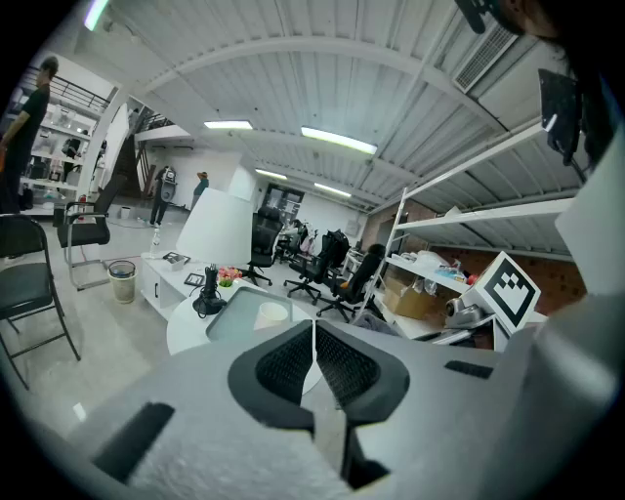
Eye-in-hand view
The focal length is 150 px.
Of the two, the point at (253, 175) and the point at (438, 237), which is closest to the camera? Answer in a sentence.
The closer one is the point at (438, 237).
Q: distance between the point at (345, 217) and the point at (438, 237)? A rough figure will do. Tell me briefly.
About 3.9 meters apart.
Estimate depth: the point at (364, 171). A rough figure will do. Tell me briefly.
Looks like 3.1 meters.
